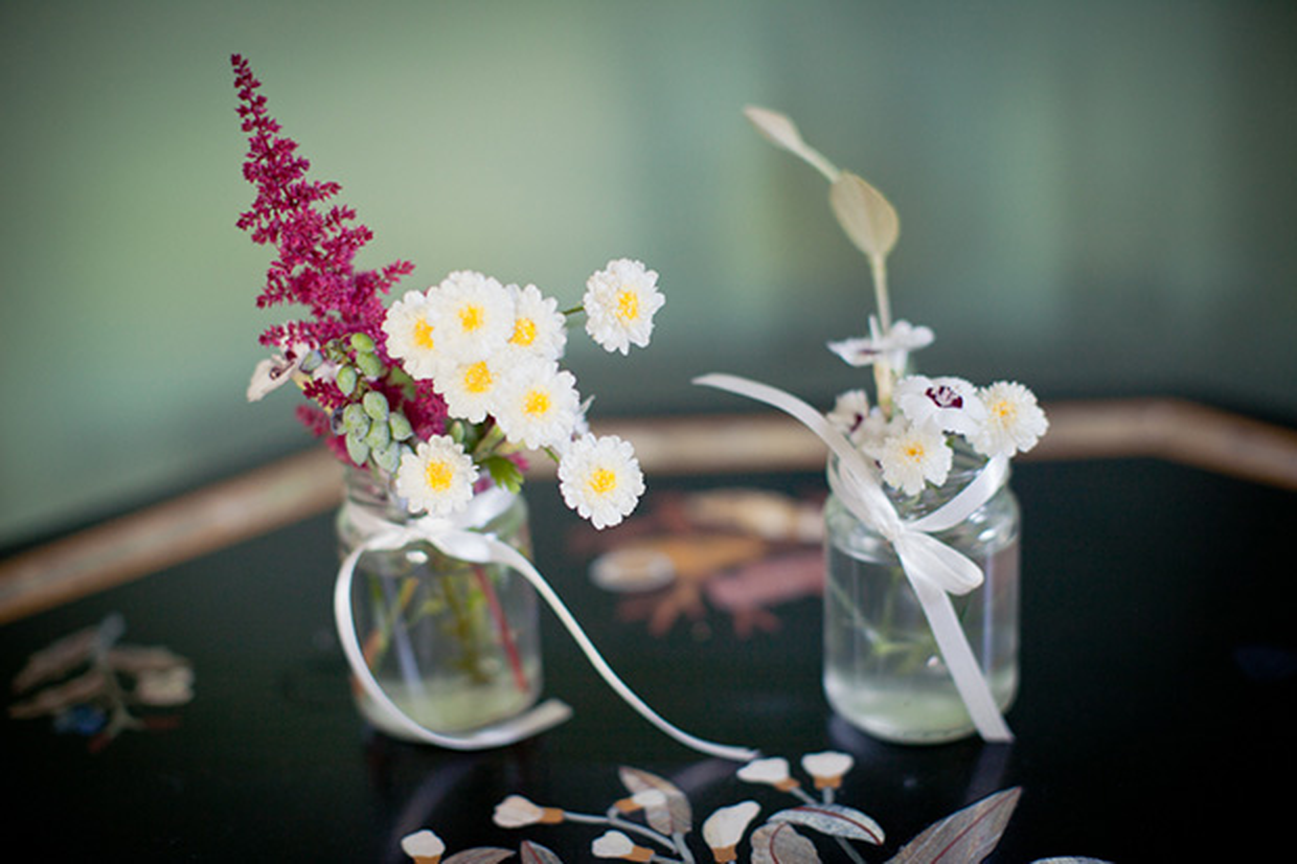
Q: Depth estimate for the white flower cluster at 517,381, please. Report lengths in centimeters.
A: That's 51cm.
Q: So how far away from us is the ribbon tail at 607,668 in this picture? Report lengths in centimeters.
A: Close to 58cm.
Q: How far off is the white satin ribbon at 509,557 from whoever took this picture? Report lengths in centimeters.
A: Looks like 56cm.
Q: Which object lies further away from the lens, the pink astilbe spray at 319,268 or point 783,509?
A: Point 783,509.
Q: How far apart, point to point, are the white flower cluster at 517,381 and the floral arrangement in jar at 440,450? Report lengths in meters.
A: ~0.03m
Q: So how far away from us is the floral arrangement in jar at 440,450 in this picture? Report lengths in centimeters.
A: I'd say 52cm.
